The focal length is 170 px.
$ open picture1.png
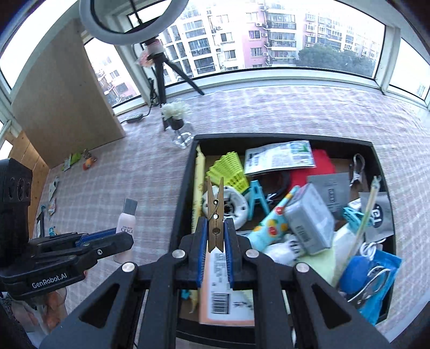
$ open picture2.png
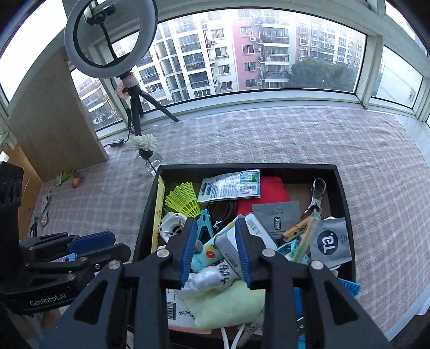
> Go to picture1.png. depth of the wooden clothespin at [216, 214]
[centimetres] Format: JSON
{"value_cm": 12.2}
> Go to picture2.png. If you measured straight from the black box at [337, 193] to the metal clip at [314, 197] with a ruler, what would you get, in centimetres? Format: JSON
{"value_cm": 4.6}
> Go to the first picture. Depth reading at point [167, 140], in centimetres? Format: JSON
{"value_cm": 36.3}
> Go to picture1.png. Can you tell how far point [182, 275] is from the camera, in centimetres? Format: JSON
{"value_cm": 6.7}
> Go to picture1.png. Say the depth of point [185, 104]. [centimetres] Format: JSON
{"value_cm": 27.9}
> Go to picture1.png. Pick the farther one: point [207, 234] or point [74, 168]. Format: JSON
{"value": "point [74, 168]"}
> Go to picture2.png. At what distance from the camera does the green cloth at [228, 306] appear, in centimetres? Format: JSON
{"value_cm": 14.9}
